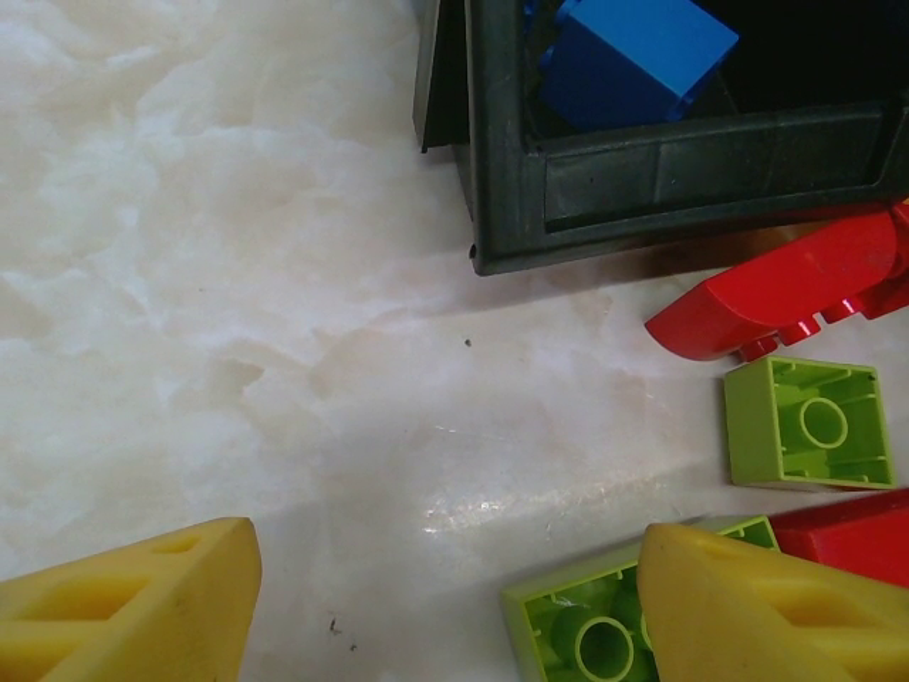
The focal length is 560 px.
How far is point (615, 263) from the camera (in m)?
0.172
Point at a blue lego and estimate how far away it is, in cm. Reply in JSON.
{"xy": [629, 63], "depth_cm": 14.7}
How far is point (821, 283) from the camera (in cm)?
14.2
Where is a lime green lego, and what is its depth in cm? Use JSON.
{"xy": [806, 425], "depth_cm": 14.9}
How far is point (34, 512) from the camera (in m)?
0.131
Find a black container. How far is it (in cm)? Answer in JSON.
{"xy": [797, 135], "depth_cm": 13.2}
